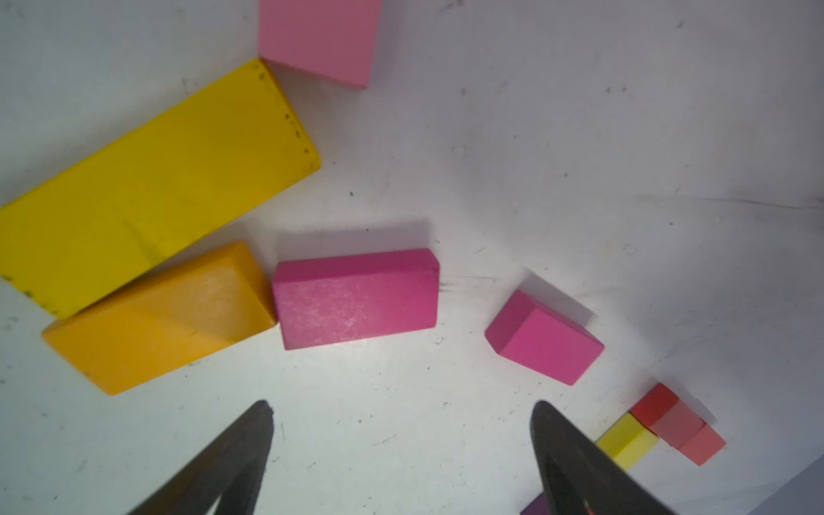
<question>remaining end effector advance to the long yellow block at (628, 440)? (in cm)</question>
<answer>Approximately 6.6 centimeters.</answer>
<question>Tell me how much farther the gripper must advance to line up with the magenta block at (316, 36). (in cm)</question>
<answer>2.7 centimeters forward.</answer>
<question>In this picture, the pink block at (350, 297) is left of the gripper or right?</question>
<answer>Left, judging by the image.</answer>
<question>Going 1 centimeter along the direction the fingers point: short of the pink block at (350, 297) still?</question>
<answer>yep</answer>
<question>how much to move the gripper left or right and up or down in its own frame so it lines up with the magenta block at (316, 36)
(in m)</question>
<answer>In the gripper's frame, pointing the fingers straight at the magenta block at (316, 36) calls for a shift of 0.023 meters to the left and 0.101 meters up.</answer>
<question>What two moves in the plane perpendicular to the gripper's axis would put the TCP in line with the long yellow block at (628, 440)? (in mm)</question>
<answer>Move the gripper 160 millimeters to the right and 118 millimeters down.</answer>
